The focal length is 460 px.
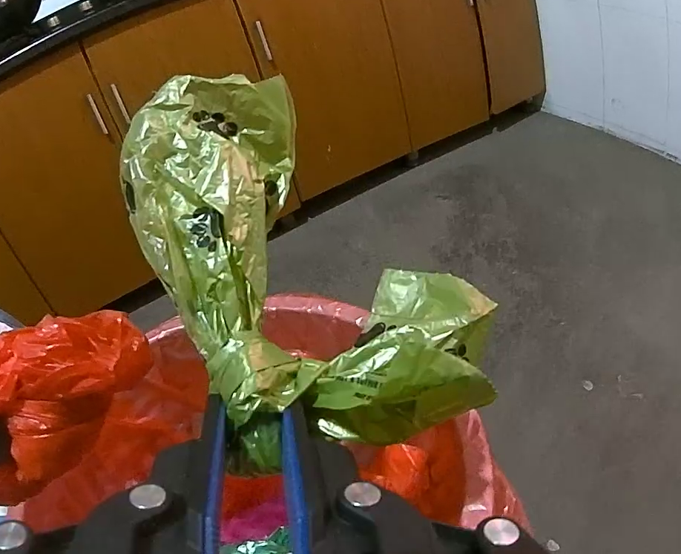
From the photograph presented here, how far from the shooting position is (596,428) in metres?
0.67

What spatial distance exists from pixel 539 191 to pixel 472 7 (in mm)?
625

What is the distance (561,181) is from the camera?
4.109 ft

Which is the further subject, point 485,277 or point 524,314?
point 485,277

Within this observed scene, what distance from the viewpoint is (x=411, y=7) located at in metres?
1.16

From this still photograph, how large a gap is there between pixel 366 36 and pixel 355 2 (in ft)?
0.33

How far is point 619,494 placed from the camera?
568 millimetres

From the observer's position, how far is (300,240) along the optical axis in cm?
126.6

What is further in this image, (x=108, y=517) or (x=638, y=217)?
(x=638, y=217)

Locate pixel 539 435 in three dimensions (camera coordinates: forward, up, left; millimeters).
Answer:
(691, -258, -349)

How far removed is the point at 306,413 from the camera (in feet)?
0.37

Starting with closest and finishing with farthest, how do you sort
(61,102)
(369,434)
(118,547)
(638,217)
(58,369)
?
(118,547) → (369,434) → (58,369) → (61,102) → (638,217)

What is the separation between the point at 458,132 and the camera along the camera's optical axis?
1.46 meters

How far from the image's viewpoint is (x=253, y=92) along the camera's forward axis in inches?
5.42

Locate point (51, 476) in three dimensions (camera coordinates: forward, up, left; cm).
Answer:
(14.8, -8.4, 11.7)

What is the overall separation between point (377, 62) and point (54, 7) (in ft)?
3.45

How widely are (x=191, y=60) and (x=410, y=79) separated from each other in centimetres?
65.0
